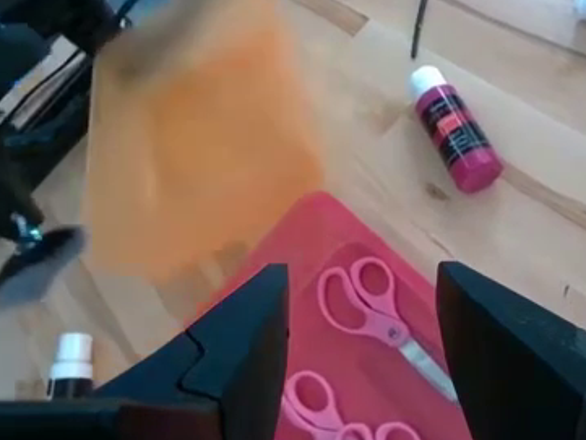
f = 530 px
For someone looking through this camera's viewfinder, is the pink bottle at <458, 137> on their right or left?
Answer:
right
If the gripper and the pink bottle at <458, 137> were listed in the camera's left-to-right order, would the pink bottle at <458, 137> come last?
Answer:
yes
